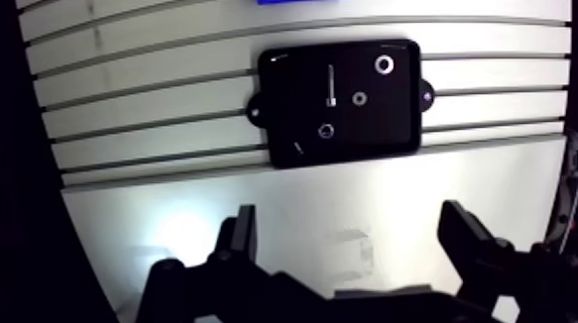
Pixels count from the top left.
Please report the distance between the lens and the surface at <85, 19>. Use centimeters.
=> 41.9 cm.
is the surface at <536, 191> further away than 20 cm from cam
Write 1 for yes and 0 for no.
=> 1
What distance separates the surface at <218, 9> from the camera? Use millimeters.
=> 426 mm.
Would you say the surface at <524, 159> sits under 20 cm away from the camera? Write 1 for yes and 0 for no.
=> 0
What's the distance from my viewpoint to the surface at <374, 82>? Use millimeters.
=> 462 mm.
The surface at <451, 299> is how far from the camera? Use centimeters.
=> 9.2 cm.
